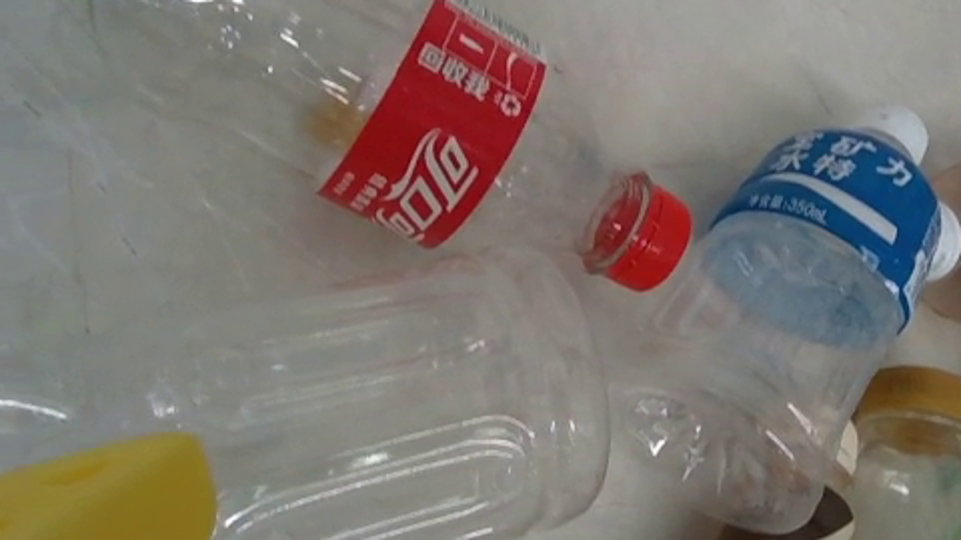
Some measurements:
Centering the claw on the red label near (x=437, y=141) means moving it 3.6 centimeters left and 0.4 centimeters up.
The blue-labelled bottle sits 13.1 centimeters from the gripper's fingertips.
